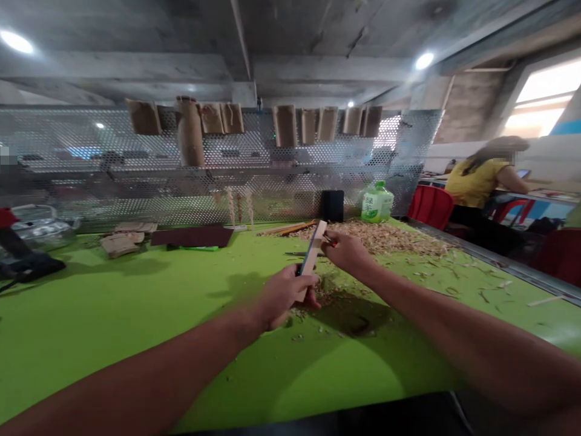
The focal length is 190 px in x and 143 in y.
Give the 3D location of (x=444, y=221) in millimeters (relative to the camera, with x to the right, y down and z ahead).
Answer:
(1229, 40, 1557)

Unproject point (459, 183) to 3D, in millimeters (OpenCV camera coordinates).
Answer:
(1347, -361, 1564)

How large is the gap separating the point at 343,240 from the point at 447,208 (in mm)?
1601

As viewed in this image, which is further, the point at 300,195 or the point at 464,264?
the point at 300,195

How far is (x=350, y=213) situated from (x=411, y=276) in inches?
18.79

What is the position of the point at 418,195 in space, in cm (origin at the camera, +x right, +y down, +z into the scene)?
(112.2, -26.0, 170.5)

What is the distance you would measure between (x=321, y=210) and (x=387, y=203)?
238 mm

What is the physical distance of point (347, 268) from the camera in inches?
13.39

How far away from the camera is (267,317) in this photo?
24.6cm

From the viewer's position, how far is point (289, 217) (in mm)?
807

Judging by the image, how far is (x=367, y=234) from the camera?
62.8 centimetres

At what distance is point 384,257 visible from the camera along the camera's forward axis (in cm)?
50.7

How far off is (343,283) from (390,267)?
0.460 ft

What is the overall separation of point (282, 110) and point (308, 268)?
23.09 inches

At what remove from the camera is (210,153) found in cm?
704.0

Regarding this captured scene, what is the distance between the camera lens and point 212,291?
0.388 metres

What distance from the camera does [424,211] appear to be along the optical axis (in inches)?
65.84

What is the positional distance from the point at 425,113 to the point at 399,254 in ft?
2.086

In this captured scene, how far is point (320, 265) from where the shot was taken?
0.470 metres
